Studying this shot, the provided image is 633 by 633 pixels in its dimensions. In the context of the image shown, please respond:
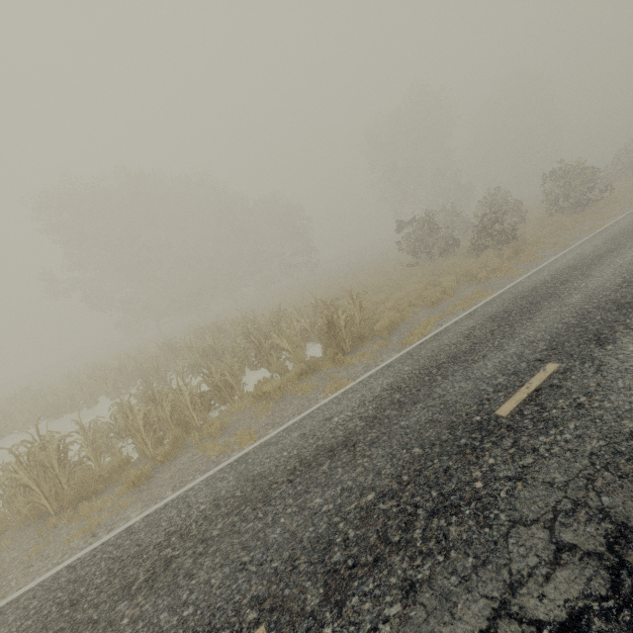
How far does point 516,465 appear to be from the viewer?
3.94m

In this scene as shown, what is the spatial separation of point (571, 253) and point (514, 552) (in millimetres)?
12988

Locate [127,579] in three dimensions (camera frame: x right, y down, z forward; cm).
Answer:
(-262, 363, 438)

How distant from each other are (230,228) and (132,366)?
23179mm

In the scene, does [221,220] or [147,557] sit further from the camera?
[221,220]

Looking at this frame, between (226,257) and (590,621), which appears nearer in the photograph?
(590,621)

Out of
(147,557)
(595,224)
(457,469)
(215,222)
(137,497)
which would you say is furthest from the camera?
(215,222)

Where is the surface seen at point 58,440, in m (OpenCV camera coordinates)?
(-6.69, 3.22, 8.22)

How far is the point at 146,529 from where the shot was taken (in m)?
5.29

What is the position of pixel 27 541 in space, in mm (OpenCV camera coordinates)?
(-5956, 4632, 6516)

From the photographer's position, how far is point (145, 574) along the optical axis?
4336mm

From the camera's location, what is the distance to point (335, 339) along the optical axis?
10727 millimetres

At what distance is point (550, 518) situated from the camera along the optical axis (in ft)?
10.6

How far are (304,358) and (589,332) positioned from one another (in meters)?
7.28

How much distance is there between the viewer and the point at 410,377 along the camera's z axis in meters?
7.10

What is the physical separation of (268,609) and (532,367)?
5523mm

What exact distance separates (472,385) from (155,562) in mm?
5811

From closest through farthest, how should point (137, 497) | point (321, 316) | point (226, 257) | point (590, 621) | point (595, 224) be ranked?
point (590, 621) < point (137, 497) < point (321, 316) < point (595, 224) < point (226, 257)

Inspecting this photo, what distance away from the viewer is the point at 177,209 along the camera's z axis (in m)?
34.7

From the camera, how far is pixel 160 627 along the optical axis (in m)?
3.51

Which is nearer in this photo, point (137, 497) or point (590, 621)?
point (590, 621)
